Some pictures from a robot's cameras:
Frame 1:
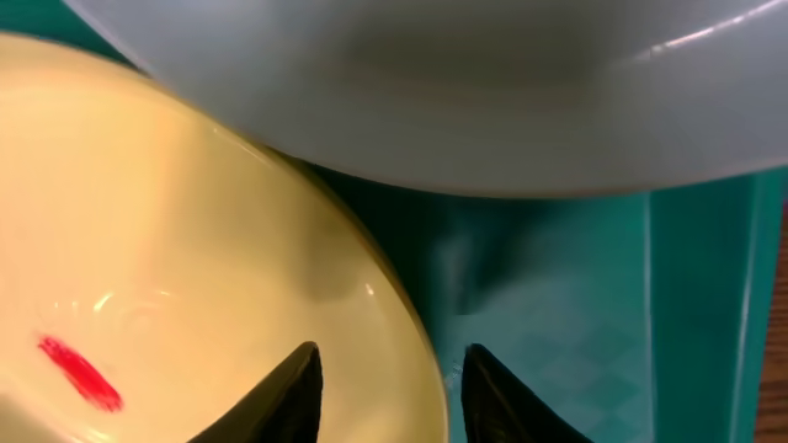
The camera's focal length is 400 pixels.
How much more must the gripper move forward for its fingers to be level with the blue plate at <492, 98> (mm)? 13 mm in the pointing direction.
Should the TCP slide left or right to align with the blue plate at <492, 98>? Right, I think.
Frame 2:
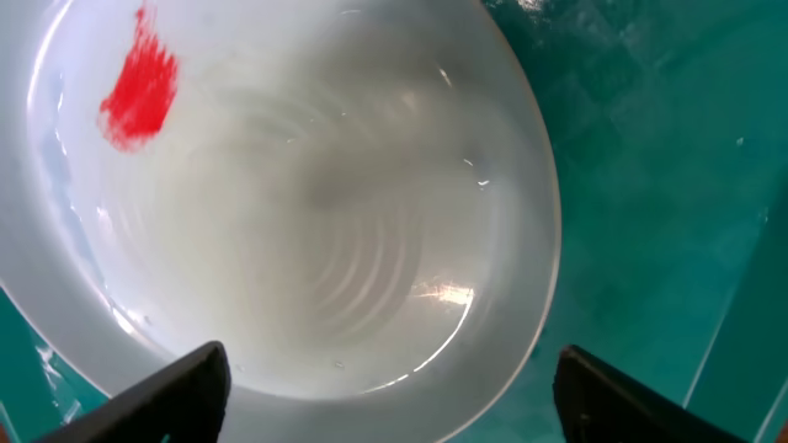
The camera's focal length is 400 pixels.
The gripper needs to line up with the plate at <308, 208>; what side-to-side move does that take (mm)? 27 mm to the left.
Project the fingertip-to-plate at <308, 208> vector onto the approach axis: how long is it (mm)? Close to 50 mm.
